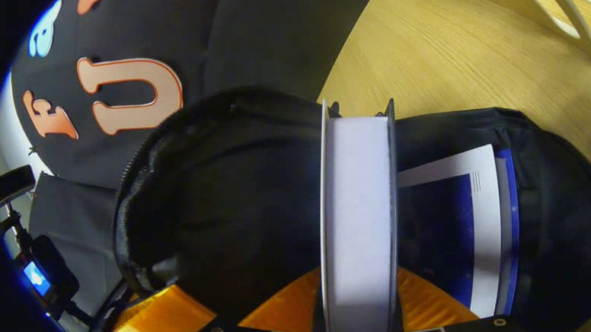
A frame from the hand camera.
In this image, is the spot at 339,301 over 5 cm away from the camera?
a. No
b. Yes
b.
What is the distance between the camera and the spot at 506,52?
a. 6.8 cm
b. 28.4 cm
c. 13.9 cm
c.
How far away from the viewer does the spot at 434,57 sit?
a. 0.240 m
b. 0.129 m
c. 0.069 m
a.
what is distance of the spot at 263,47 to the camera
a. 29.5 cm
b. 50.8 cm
b.
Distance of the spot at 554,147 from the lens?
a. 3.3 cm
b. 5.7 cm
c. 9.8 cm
c.
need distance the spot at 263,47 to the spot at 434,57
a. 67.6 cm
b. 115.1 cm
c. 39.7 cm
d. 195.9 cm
c.
